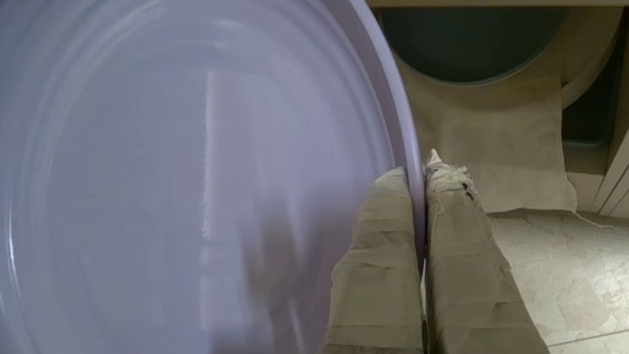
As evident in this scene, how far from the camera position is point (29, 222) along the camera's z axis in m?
0.21

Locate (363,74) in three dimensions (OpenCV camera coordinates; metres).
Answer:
(0.014, -0.028, 0.142)

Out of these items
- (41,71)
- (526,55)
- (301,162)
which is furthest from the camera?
(526,55)

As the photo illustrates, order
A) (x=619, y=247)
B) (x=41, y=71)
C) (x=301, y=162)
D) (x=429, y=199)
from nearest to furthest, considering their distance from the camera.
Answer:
(x=429, y=199)
(x=301, y=162)
(x=41, y=71)
(x=619, y=247)

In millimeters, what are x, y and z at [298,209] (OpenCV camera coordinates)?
(-4, 11, 162)

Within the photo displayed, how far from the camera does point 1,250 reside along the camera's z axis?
0.21 meters

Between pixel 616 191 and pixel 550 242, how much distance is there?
323 millimetres

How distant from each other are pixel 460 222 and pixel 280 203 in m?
0.07

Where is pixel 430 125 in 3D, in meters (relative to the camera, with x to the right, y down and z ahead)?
(0.129, -0.056, 0.549)

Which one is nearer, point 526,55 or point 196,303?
point 196,303

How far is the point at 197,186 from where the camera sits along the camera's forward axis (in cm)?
18.2

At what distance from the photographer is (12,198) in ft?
0.70

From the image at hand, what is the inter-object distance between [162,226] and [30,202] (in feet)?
0.20

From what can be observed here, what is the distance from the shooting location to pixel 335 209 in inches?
6.07

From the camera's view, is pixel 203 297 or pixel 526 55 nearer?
pixel 203 297

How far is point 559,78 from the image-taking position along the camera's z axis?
1.567 feet

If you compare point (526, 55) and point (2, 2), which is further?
point (526, 55)

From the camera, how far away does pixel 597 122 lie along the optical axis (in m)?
0.49

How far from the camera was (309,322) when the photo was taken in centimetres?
16.1

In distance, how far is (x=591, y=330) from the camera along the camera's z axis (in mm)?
811

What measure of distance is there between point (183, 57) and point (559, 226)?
33.44 inches

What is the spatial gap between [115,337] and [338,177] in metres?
0.11

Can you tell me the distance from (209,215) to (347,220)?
5.4cm
